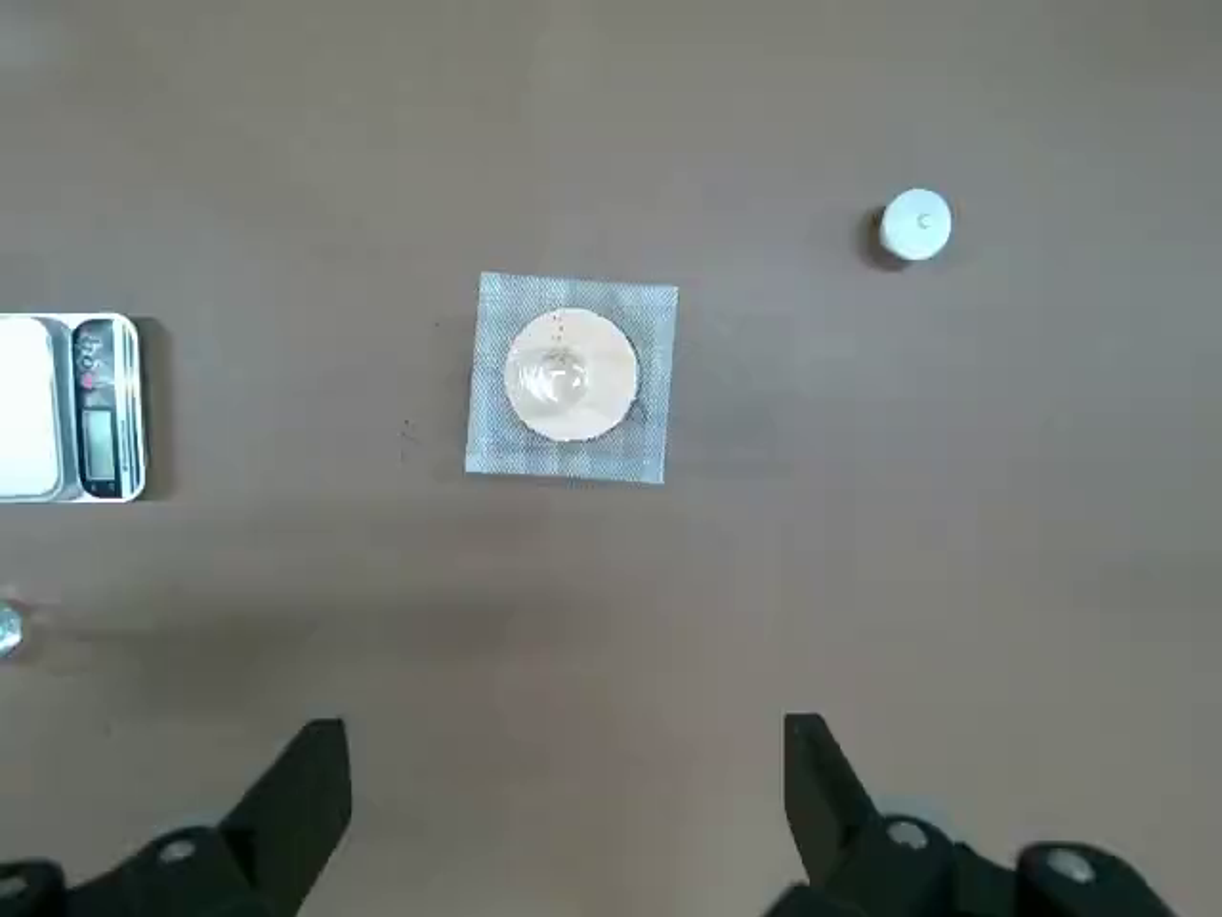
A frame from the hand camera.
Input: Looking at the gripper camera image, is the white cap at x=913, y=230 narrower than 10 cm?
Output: yes
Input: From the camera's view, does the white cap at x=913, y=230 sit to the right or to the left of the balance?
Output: right
